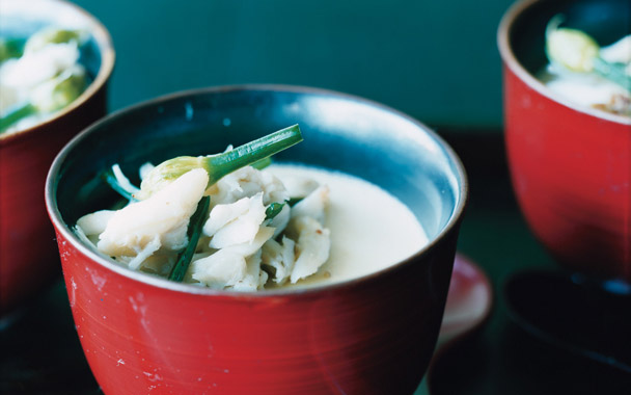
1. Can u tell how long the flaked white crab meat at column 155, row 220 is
3.0 centimeters.
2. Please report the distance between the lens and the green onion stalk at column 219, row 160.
34.0 centimeters.
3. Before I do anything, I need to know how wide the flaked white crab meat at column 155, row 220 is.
1.5 centimeters.
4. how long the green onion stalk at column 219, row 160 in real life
4.3 centimeters.
